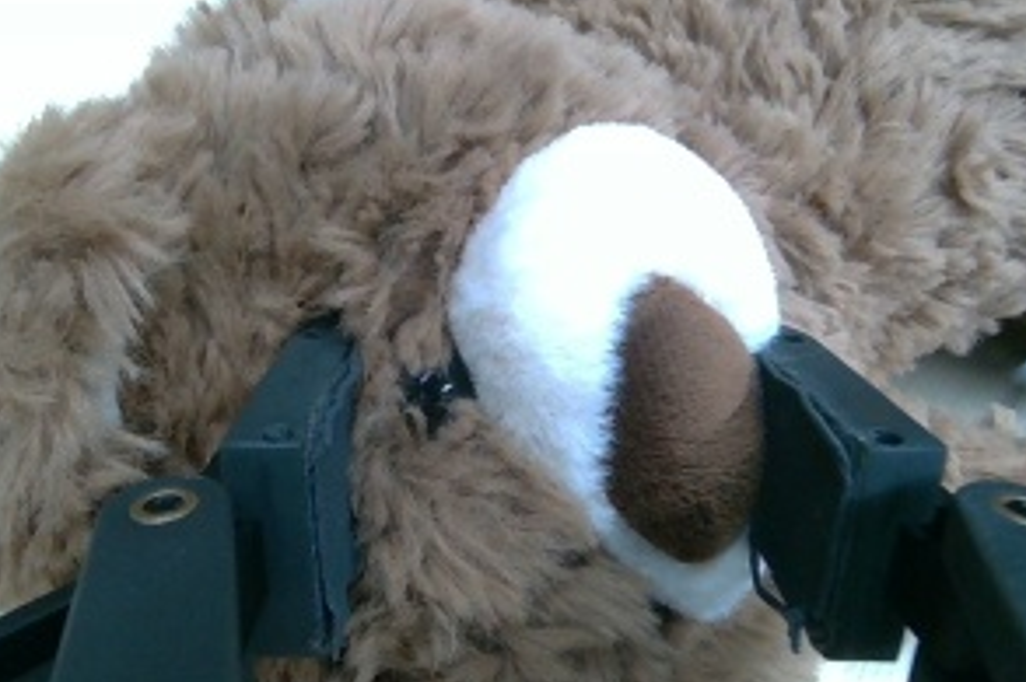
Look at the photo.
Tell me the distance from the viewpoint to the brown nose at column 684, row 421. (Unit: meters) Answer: About 0.096 meters from the camera.
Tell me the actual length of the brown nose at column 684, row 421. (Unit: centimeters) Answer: It comes to about 3.5 centimeters.
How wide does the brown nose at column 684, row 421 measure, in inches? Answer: Somewhere near 0.7 inches.
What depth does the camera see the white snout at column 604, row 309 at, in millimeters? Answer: I'd estimate 101 millimeters.
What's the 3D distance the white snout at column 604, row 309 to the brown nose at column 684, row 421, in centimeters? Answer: That's roughly 1.8 centimeters.
